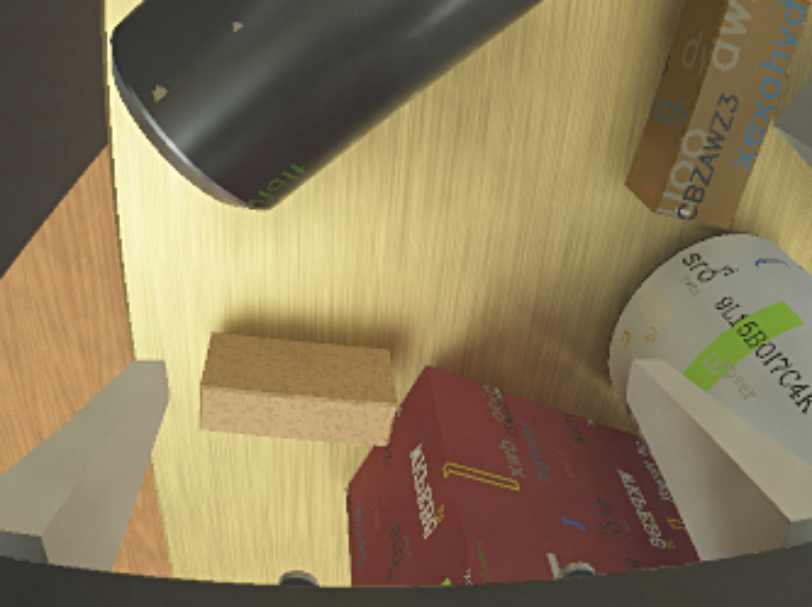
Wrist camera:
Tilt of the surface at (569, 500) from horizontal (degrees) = 90
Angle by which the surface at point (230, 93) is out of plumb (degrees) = 86
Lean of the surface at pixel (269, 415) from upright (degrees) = 90
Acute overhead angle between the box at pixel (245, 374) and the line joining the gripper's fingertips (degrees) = 8
